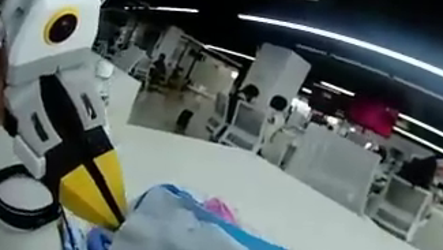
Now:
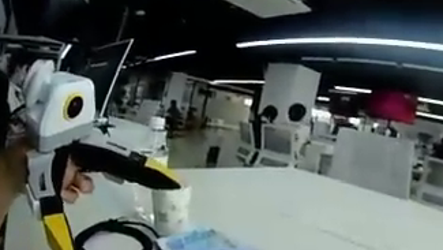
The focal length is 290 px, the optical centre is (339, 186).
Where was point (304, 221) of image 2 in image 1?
[235, 213]
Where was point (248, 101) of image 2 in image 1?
[234, 74]
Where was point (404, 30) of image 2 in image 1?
[404, 44]
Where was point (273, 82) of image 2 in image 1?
[262, 62]
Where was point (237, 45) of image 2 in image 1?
[239, 16]
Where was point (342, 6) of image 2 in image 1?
[351, 4]
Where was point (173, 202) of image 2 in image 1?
hidden
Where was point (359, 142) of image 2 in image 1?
[327, 142]
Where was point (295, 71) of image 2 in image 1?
[287, 56]
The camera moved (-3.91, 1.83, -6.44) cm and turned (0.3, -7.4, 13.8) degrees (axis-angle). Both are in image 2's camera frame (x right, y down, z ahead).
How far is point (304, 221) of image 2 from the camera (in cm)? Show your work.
In image 1: (235, 213)
Lens distortion: too large to triangulate
Depth by eye ≈ 63.2 cm
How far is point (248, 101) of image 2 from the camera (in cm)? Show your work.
In image 1: (234, 74)
Lens distortion: too large to triangulate
Depth by eye ≈ 526.7 cm
